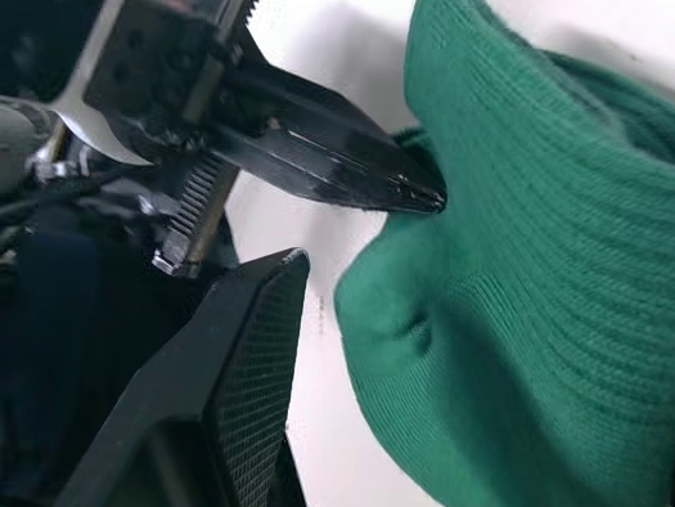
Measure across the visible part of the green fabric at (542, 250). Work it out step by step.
True span ≈ 9.0 cm
Edge pixels: (428, 492), (625, 77)
Apparent span = √((625 - 428)² + (492 - 77)²) = 459 px
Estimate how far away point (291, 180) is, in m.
0.14
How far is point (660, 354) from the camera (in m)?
0.06
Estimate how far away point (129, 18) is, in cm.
13.4
